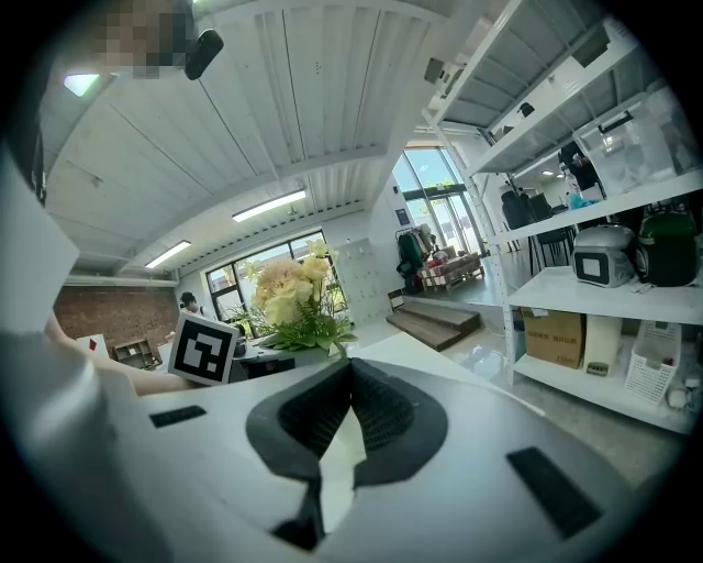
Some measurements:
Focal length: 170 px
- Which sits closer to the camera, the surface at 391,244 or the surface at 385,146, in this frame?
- The surface at 385,146 is closer to the camera.
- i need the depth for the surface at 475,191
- It's about 0.76 metres away.
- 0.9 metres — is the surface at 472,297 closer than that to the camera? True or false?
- False
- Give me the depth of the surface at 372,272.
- Close to 3.46 metres.
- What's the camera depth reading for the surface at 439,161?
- Approximately 4.65 metres.
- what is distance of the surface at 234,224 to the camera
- About 2.84 metres from the camera.
